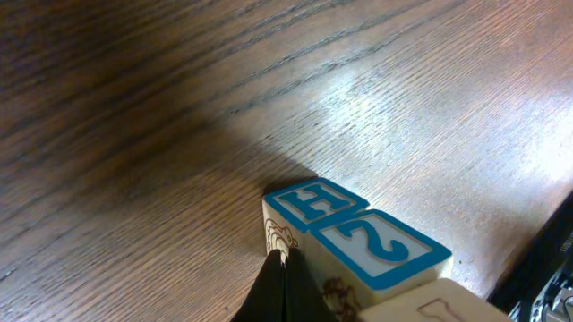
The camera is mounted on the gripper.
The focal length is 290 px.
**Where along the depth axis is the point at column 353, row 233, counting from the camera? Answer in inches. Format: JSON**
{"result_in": 3.4}

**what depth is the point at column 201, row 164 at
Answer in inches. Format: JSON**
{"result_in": 3.8}

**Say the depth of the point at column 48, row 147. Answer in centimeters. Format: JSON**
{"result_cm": 7.4}

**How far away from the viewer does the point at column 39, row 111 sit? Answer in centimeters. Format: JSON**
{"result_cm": 7.1}

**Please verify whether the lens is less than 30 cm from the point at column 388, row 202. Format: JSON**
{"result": true}

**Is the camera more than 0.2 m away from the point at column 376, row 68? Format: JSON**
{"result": false}

